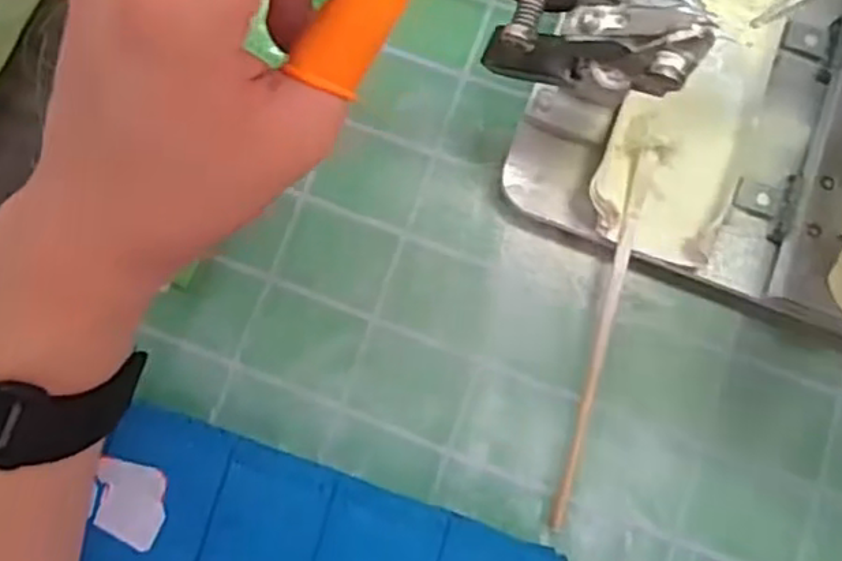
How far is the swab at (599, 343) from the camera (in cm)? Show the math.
Edge pixels: (647, 149), (547, 540)
Real span ≈ 16.0 cm
Span in pixels = √((647 − 547)² + (540 − 149)²) = 404 px
Focal length ≈ 820 px
Distance = focal length × real span / span in pixels = 820 × 16.0 / 404 = 32.5 cm
